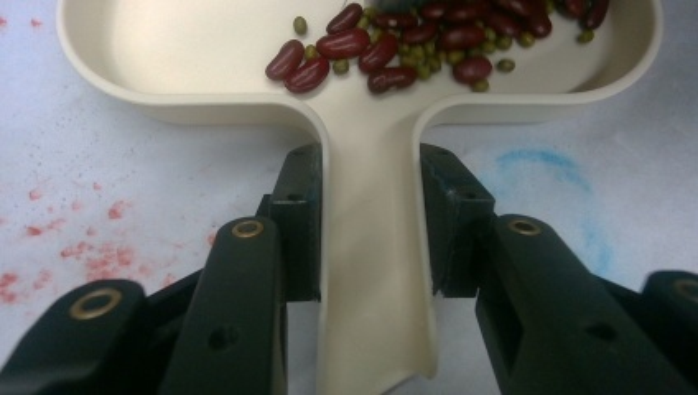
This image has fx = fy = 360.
### I'm wondering how far point 435,239 is from the scoop tray at 204,50. Roughly is fine.
9cm

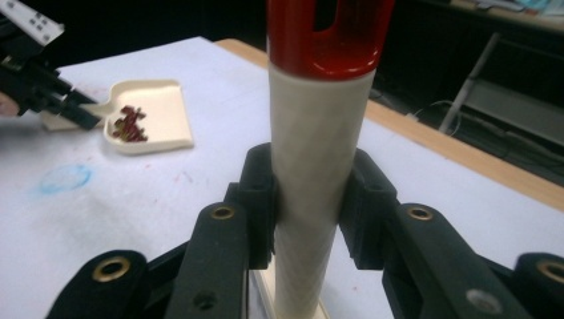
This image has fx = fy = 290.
### I'm wondering how far point 535,116 is from the dustpan at 149,113. Roughly is fine.
165cm

